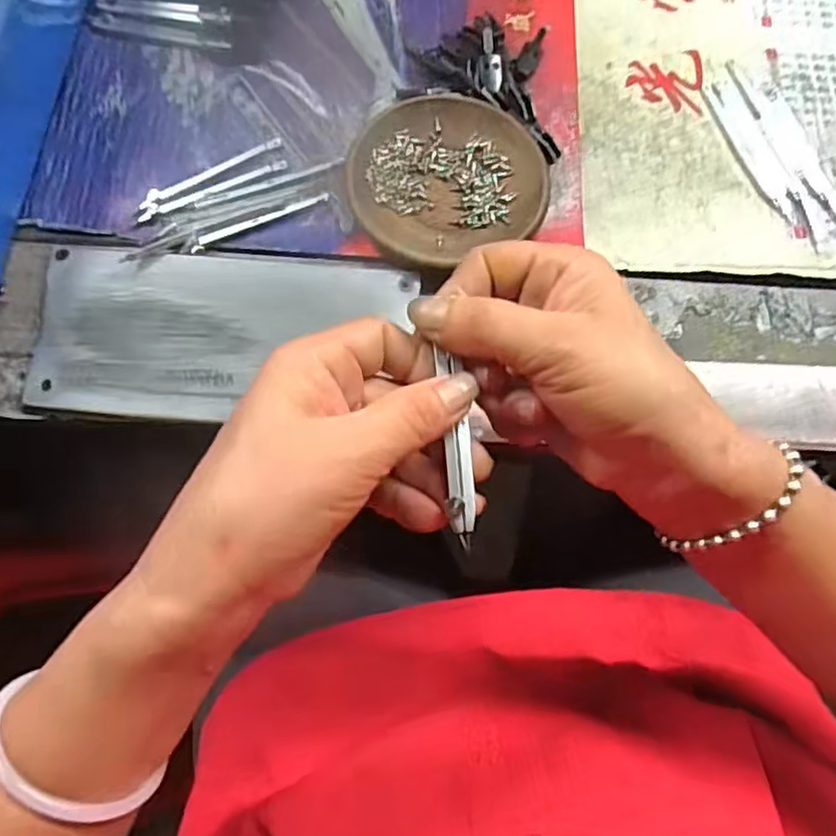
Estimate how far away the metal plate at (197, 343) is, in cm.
34.4
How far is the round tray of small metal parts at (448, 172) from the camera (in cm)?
37.3
